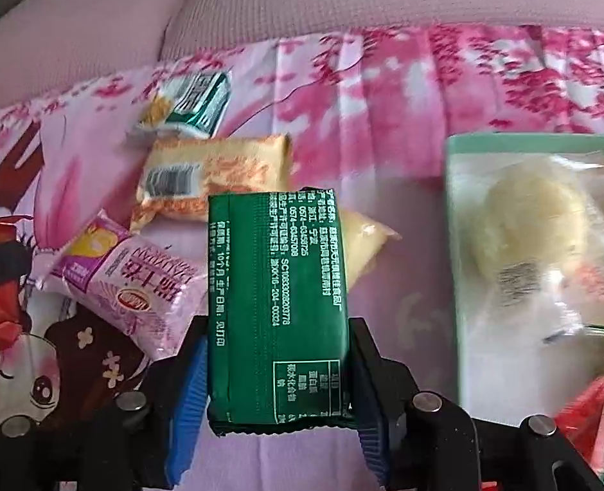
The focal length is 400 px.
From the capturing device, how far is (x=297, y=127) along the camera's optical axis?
0.835 feet

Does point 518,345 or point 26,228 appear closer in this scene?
point 518,345

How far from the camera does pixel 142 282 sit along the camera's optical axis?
0.601ft

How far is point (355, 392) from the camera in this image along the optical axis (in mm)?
98

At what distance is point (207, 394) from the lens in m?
0.10

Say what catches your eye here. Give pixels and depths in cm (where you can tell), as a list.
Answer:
- pale yellow clear-wrapped bun (362, 239)
- green snack packet (277, 303): 10.8 cm
- orange-patterned packet (212, 174): 20.6 cm

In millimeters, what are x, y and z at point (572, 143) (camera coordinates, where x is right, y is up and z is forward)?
(155, 55, 181)

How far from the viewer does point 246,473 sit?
0.524 ft

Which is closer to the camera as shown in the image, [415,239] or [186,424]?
[186,424]

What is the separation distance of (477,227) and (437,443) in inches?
4.77

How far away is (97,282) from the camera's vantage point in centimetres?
18.2

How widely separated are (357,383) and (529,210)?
0.11 m

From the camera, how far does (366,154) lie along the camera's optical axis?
0.765ft

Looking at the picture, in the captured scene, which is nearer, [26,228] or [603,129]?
[603,129]

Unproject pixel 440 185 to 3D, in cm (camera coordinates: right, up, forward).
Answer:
(7.9, 3.3, 21.4)

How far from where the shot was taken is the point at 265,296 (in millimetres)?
109

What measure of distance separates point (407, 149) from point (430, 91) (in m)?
0.06

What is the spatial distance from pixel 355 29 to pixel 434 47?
8.2cm
